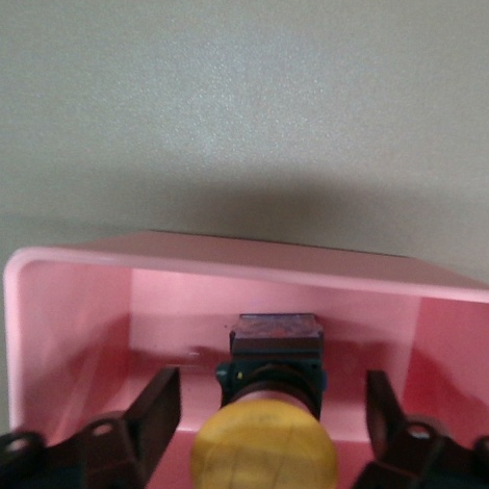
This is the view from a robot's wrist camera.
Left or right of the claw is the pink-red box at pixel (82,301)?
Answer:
left
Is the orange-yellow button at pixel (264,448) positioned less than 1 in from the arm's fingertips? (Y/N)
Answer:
N
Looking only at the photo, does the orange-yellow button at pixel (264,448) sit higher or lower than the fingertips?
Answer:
lower
